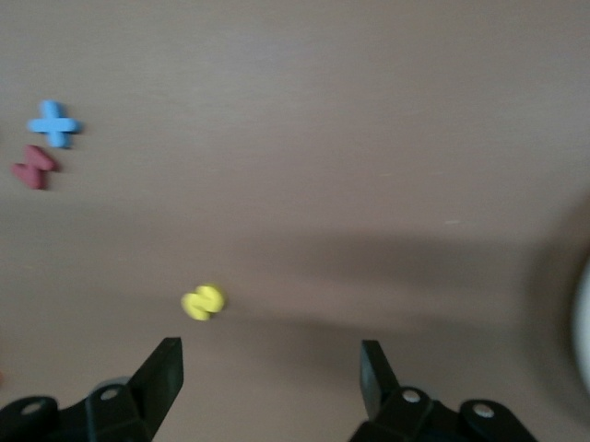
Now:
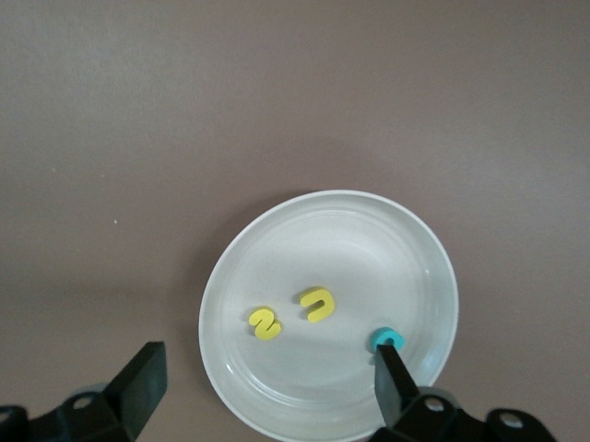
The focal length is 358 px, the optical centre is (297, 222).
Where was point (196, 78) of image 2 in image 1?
[539, 40]
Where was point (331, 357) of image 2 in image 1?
out of view
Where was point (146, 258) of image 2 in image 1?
[488, 258]
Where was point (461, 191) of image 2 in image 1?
out of view
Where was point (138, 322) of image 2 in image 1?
[482, 330]
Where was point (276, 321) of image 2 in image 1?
out of view
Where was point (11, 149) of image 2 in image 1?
[344, 160]
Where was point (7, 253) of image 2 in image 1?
[347, 268]
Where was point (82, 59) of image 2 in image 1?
[409, 48]
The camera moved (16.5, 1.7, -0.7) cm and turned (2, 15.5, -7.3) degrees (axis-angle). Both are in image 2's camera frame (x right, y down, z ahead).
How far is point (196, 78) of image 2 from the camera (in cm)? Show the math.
Same point in image 1: (539, 40)
Lens distortion: small
Without the rotation = (539, 40) rotated by (-2, -15.5, 7.3) degrees = (431, 100)
Disparity in x = 431 - 196 = 235 px
Pixels from centre = 431 - 297 = 134 px
Depth = (focal length * move right - pixels from centre * move ahead) / disparity = (358 * 16.5 - 134 * (-0.7)) / 235 = (5907 - (-93.8)) / 235 = 6000.8 / 235 = 25.5 cm
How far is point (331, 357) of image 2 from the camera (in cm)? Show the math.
Same point in image 1: out of view, so can't triangulate
Depth by eye: about 29.0 cm
